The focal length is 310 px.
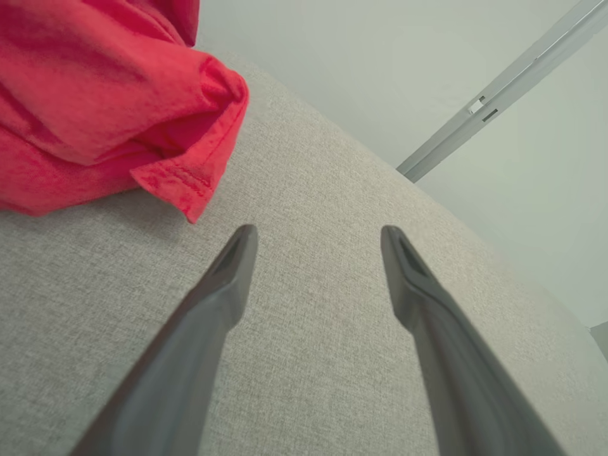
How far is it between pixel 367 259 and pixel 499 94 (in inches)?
23.27

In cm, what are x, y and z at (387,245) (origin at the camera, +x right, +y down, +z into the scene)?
(2.6, 0.5, 9.7)

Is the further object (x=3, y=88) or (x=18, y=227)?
(x=18, y=227)

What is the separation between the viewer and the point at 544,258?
0.90 meters

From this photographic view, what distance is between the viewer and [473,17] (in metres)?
0.54

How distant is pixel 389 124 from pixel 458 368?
0.71m

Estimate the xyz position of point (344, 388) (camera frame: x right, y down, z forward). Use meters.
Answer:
(0.025, 0.098, 0.191)

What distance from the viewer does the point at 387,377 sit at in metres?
0.21

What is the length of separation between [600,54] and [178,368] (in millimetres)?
855

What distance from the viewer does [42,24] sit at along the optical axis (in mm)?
94

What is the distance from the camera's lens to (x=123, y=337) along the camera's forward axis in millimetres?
142

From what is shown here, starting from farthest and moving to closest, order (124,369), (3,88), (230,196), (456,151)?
(456,151), (230,196), (124,369), (3,88)

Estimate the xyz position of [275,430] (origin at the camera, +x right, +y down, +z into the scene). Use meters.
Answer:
(-0.015, 0.103, 0.158)

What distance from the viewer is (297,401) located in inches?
6.76

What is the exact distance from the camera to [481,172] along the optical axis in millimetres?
752

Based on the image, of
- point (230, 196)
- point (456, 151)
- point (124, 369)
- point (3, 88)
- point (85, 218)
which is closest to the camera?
point (3, 88)

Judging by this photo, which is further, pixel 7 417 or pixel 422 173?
pixel 422 173

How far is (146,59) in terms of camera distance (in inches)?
4.54

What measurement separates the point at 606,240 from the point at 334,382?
105.1 centimetres

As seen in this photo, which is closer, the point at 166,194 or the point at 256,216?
the point at 166,194

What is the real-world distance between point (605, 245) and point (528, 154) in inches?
16.73

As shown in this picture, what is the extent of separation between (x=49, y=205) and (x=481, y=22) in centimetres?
70.9

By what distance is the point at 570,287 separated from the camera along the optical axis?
969mm
